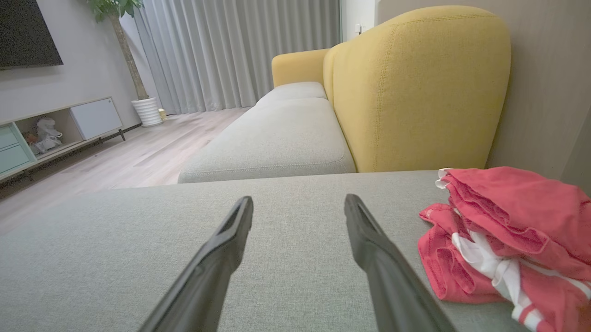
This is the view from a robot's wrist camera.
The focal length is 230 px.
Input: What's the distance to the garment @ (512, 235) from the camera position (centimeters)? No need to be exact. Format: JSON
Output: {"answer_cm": 18}
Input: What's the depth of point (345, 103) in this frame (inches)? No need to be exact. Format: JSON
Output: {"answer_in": 36}
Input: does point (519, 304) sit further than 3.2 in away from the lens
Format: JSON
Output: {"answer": true}
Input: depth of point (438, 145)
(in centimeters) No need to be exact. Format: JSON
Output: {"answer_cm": 54}
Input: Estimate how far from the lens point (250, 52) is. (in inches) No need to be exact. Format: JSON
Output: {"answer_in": 135}
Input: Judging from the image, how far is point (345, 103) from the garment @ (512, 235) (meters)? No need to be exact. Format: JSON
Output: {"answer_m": 0.82}
